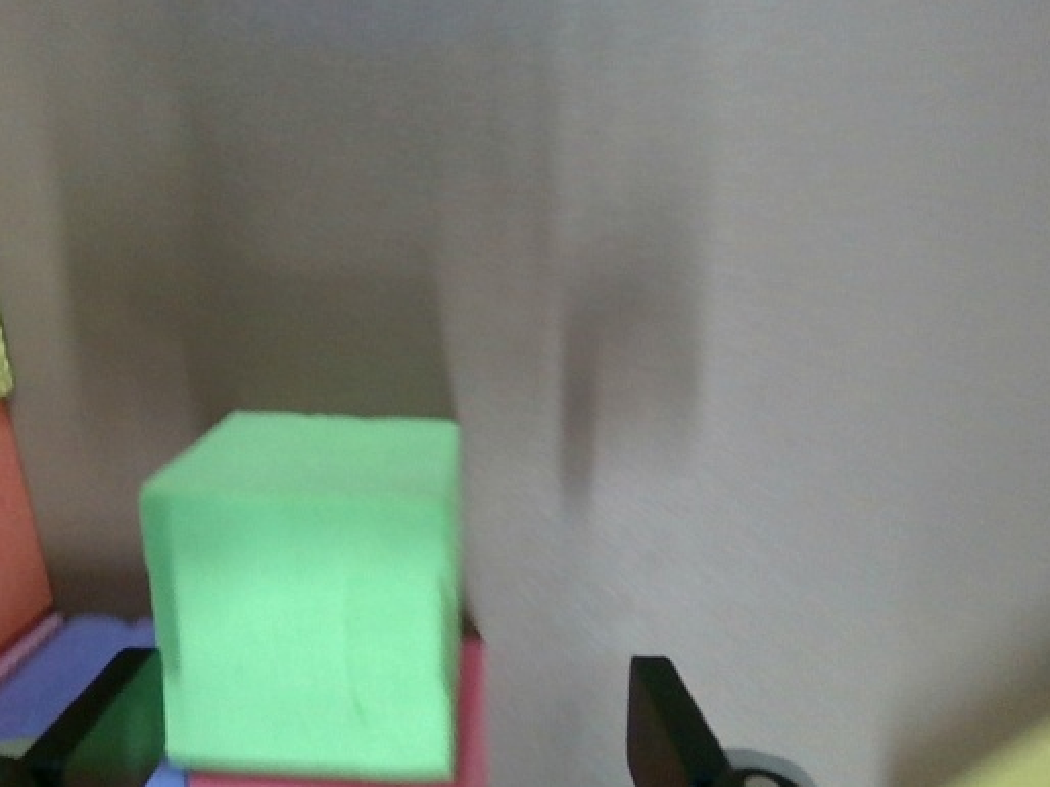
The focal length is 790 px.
**Question:** Jaw opening for the green block at [303, 532]? Answer in a sentence.
**Answer:** It measures about 5.8 centimetres.

**Question:** What is the longest dimension of the green block at [303, 532]? Tell me briefly.
**Answer:** 8.4 centimetres.

**Question:** How far does the camera sit from the green block at [303, 532]? Tell me briefly.
**Answer:** Close to 14.5 centimetres.

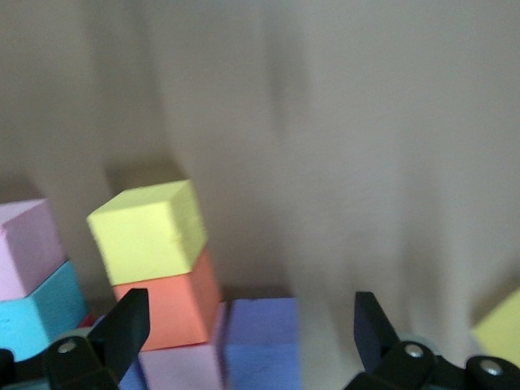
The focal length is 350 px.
**Question:** Jaw opening for the yellow block at [148, 231]? Answer in a sentence.
**Answer:** It measures about 8.3 centimetres.

**Question:** How far does the camera sit from the yellow block at [148, 231]? Tell me briefly.
**Answer:** Close to 25.3 centimetres.

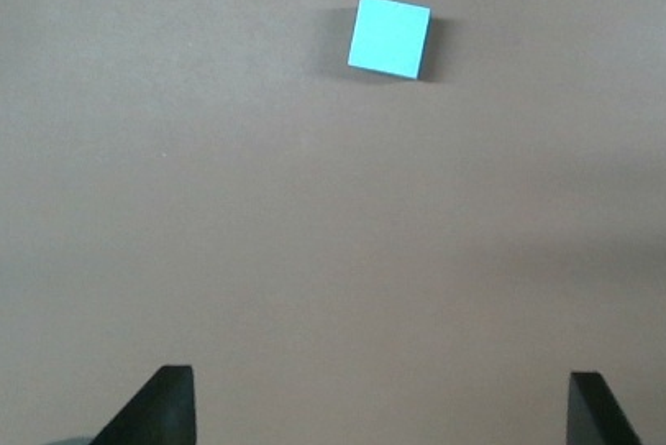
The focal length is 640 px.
**Question:** Jaw opening for the teal-blue block at [389, 38]? Answer in a sentence.
**Answer:** It measures about 5.9 centimetres.

**Question:** How far does the camera sit from the teal-blue block at [389, 38]? Tell me briefly.
**Answer:** Close to 53.3 centimetres.

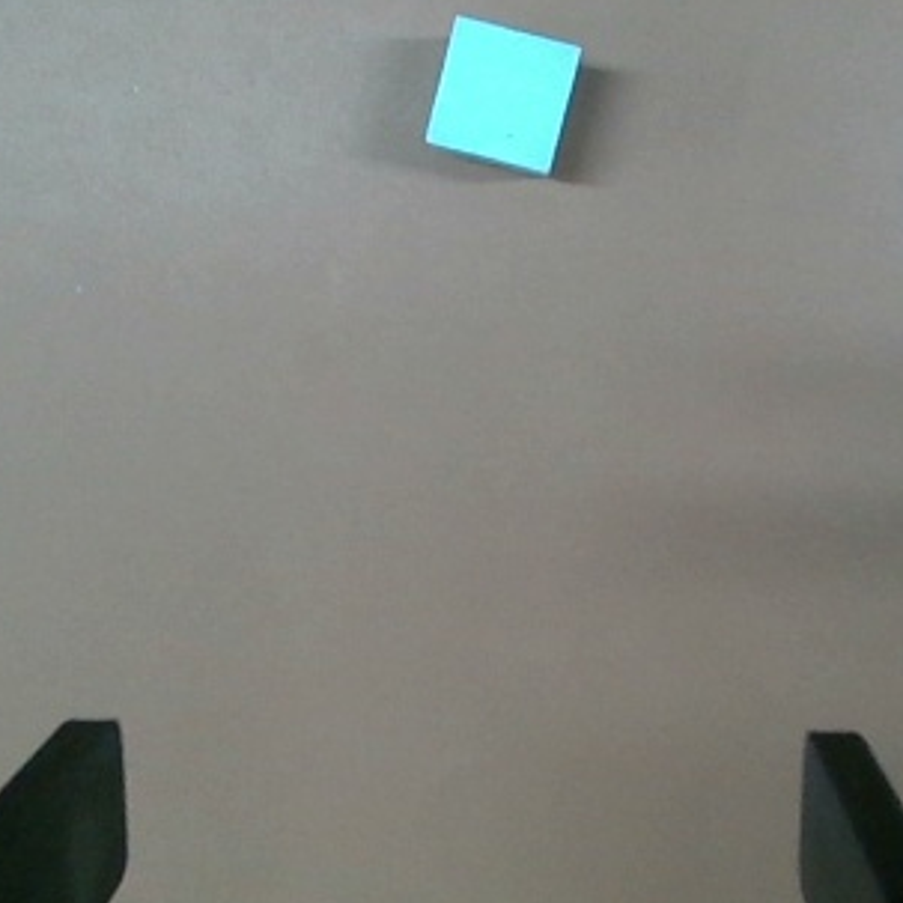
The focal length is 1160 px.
**Question:** How far does the camera sit from the teal-blue block at [505, 90]? Tell me briefly.
**Answer:** Close to 52.8 centimetres.

